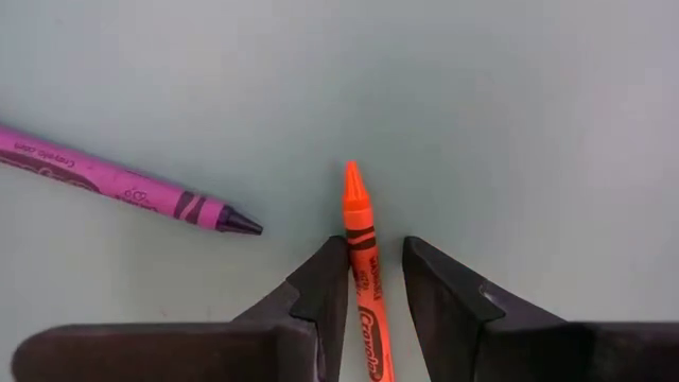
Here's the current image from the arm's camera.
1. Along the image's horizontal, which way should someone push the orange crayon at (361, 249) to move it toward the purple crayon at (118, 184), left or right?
left
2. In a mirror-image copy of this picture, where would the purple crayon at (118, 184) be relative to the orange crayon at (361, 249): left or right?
right
